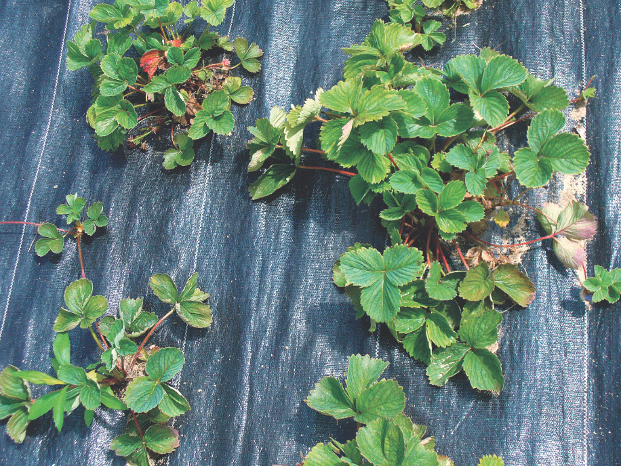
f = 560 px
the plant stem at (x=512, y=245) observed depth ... 86.3 centimeters.
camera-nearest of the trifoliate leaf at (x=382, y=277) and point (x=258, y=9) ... The trifoliate leaf at (x=382, y=277).
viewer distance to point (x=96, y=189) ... 96.4 centimeters.
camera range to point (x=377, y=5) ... 99.0 centimeters.
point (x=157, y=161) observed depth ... 96.9 centimeters.
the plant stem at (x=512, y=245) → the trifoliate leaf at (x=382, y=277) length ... 22.5 centimeters.
